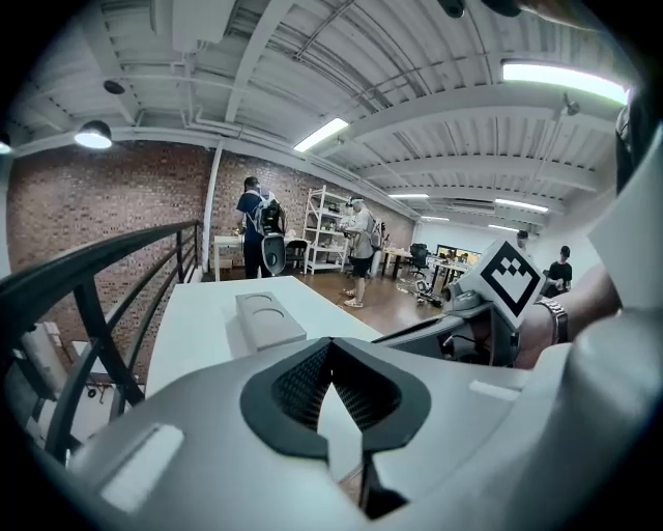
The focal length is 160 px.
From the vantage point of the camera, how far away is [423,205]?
16.254 feet

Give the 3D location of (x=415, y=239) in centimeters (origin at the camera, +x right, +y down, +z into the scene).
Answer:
(337.3, -93.8, 571.7)

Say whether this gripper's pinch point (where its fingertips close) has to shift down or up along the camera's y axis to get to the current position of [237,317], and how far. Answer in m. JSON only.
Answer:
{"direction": "down", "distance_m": 0.110}

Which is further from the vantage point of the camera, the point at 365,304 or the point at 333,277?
the point at 333,277

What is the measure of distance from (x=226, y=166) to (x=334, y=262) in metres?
3.14

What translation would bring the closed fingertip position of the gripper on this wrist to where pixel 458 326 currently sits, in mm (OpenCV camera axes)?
(105, 3, 1)

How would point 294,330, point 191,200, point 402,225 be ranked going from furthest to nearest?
point 402,225, point 191,200, point 294,330

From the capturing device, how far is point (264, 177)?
2.68 metres

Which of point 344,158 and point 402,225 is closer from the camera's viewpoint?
point 344,158

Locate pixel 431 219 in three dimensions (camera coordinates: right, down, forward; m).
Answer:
(3.798, -1.637, 5.202)

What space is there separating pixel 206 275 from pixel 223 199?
1.34 meters

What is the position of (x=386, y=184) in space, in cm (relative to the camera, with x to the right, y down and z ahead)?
(176.4, -247.2, 446.1)

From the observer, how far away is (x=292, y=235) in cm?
310.6

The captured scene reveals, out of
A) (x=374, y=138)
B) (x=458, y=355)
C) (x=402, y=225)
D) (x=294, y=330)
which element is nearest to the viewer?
(x=458, y=355)

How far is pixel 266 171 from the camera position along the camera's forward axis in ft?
8.76

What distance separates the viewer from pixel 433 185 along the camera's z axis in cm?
371.6

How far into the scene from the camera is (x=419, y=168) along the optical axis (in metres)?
2.65

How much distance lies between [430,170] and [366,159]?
4.777 feet

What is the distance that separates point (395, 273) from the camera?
4110 mm

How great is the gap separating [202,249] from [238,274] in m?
0.78

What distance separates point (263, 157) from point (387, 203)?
4081 millimetres

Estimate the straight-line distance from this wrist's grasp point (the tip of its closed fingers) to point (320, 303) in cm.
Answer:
50.1

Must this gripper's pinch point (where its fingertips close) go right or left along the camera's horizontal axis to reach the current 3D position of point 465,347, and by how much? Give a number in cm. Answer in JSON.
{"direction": "right", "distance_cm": 11.4}

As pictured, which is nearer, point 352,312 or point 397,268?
point 352,312

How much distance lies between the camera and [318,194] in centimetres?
321.5

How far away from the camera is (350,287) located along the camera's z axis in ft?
9.60

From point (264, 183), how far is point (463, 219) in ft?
20.16
